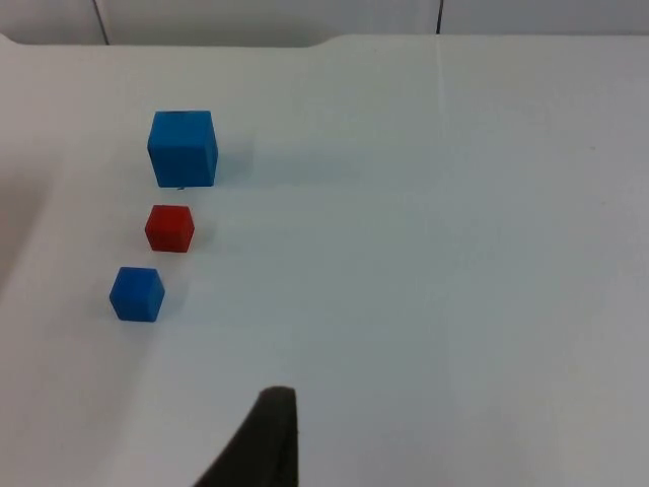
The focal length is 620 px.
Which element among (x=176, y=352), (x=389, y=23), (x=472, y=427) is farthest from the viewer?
(x=389, y=23)

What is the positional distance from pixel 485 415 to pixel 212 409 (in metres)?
0.18

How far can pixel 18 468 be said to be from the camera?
400mm

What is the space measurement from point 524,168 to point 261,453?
534mm

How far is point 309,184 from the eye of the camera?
568mm

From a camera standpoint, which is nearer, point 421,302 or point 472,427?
point 472,427

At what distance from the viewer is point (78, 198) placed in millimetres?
563

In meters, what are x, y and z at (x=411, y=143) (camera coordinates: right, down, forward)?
(0.085, -0.115, 0.602)

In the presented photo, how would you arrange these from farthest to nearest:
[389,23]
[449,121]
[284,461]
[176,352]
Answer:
[389,23] > [449,121] > [176,352] > [284,461]

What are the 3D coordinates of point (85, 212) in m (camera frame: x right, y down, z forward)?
(-0.210, -0.043, 0.550)

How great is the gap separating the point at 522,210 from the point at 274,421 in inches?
18.92

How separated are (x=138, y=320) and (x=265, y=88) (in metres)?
0.31

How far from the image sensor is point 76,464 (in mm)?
401

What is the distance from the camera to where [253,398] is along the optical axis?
1.402 feet

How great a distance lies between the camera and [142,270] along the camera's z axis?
469 millimetres

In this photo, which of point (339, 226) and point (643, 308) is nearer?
point (643, 308)

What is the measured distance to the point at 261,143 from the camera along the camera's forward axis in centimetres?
60.8

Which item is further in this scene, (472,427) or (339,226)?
(339,226)

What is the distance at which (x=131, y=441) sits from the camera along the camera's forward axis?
40.9cm

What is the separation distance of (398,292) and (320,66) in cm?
32.4

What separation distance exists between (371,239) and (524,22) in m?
0.38

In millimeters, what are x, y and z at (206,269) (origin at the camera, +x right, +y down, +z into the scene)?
(-96, 7, 504)

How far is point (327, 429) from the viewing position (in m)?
0.41
